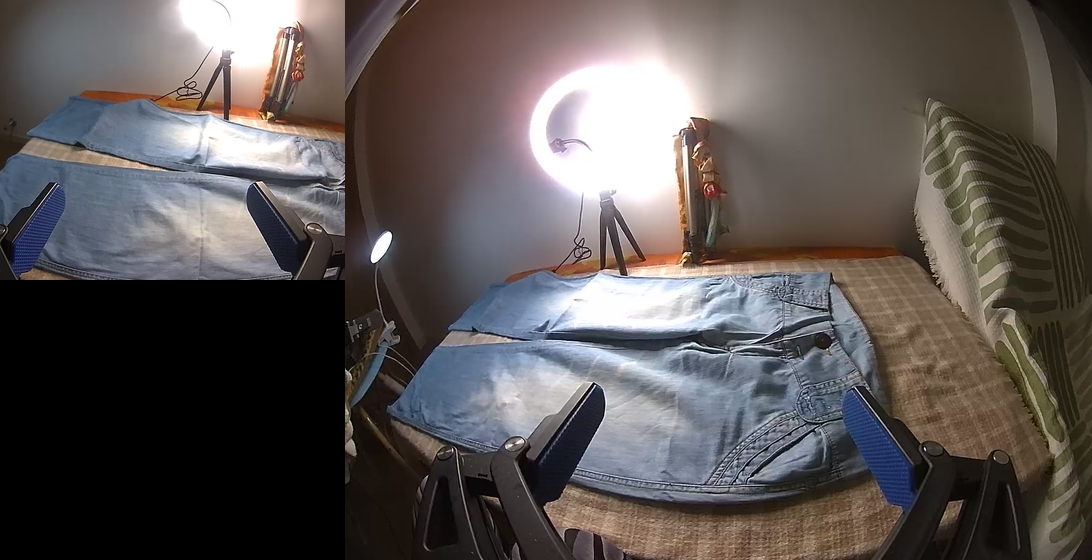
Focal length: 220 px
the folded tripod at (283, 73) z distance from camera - 55.1 cm
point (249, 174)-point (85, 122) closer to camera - point (249, 174)
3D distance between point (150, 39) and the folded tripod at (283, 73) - 41.4 cm
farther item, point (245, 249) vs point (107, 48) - point (107, 48)
